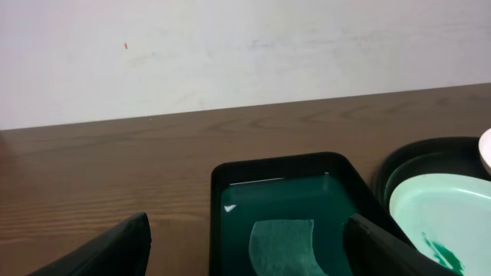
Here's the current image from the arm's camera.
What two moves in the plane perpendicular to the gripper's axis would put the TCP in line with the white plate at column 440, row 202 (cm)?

Right by 24.1 cm, down by 13.4 cm

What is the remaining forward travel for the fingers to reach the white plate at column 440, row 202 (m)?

0.171 m

